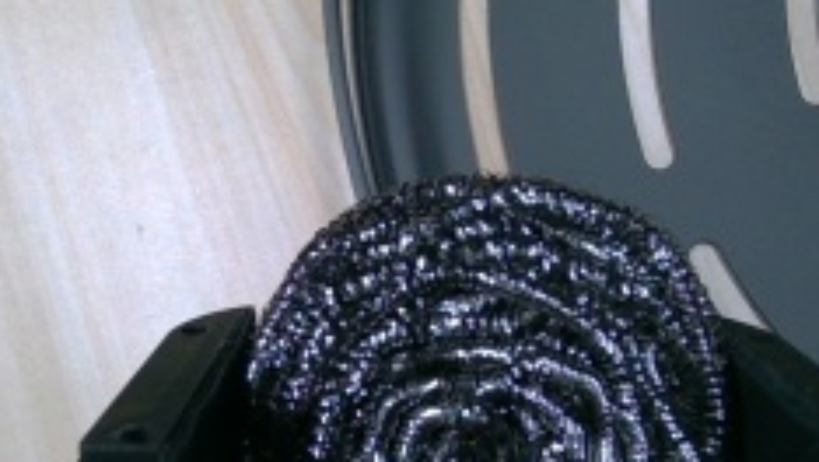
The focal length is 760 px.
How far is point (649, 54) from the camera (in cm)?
18.9
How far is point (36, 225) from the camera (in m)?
0.21
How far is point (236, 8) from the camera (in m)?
0.20
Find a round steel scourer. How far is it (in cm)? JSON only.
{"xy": [488, 460], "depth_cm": 6.8}
